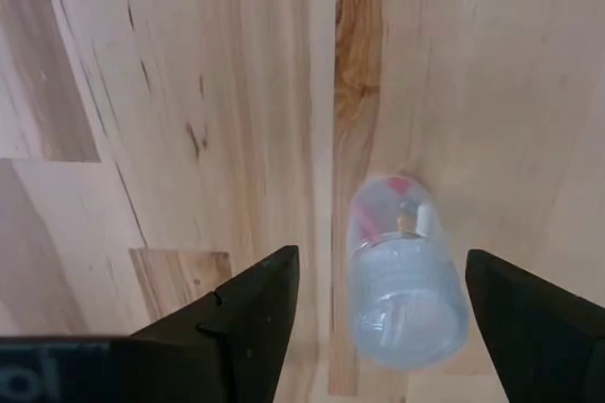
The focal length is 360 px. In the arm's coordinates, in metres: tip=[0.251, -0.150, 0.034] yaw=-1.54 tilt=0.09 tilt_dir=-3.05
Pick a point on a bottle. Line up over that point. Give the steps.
Bottle: at (409, 315)
Going straight down, the gripper lands at: (389, 267)
Gap right in the image ≈ 0.005 m
Gap up in the image ≈ -0.010 m
Image right, in the arm's axes = (cos(yaw), sin(yaw)) = (cos(-1.54), sin(-1.54)) = (0.031, -1.000)
Image up, in the arm's axes = (-sin(yaw), cos(yaw)) = (1.000, 0.031)
Move = gap right × image right + gap up × image up = 0.005 × (0.031, -1.000) + (-0.010) × (1.000, 0.031) = (-0.010, -0.005) m
Target = tip + move = (0.251, -0.150) + (-0.010, -0.005) = (0.241, -0.155) m
Distance to move = √((-0.010)² + (-0.005)²) = 0.011 m
Lined up before moving (within 0.02 m)? 0.011 < 0.02, so yes
